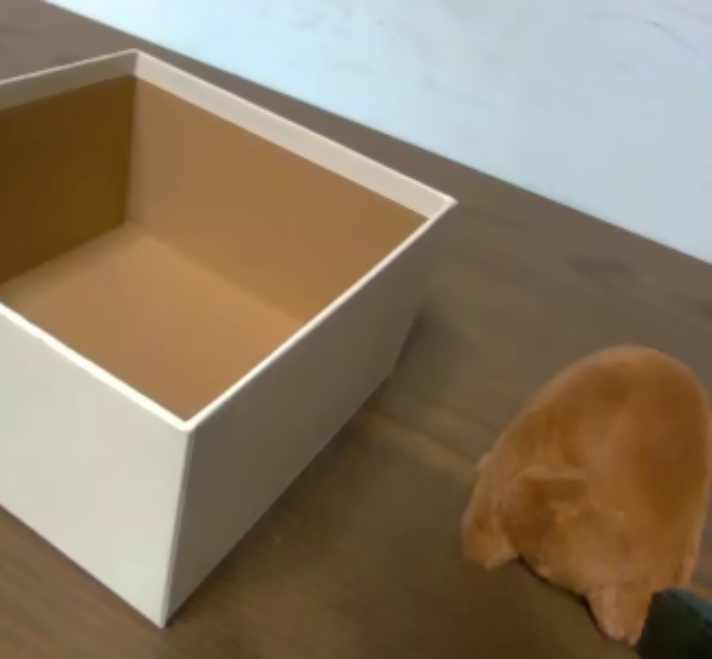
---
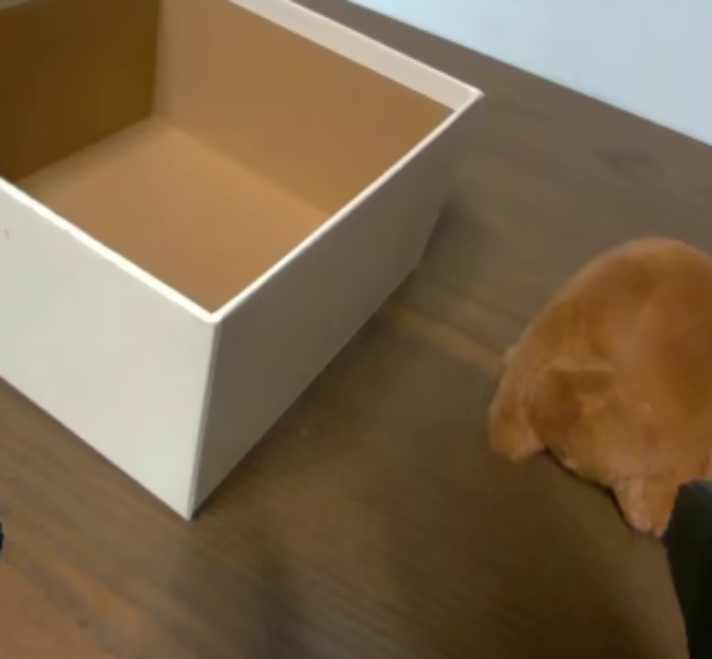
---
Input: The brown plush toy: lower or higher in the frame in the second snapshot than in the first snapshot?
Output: higher
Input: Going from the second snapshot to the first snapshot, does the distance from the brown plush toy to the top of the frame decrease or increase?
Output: increase
